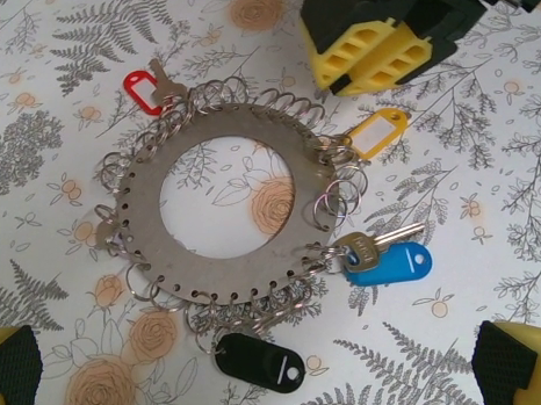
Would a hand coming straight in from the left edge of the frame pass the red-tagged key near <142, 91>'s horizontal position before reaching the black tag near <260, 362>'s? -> Yes
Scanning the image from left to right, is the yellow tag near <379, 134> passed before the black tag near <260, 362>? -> No
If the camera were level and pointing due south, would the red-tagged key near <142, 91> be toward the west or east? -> East
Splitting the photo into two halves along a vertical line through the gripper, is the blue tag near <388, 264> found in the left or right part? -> Right
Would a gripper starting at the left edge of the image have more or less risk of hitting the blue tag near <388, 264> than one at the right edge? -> Less
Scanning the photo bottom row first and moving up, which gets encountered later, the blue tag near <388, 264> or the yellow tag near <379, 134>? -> The yellow tag
